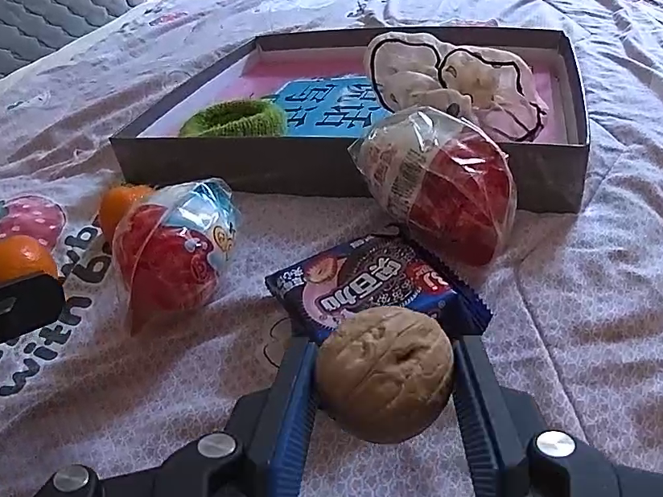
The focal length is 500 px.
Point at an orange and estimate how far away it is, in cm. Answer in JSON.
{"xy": [10, 258], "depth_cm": 13.7}
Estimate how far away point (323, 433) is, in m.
0.159
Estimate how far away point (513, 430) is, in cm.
7.8
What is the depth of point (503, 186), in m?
0.197
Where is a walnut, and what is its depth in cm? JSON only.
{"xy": [385, 367], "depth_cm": 10.4}
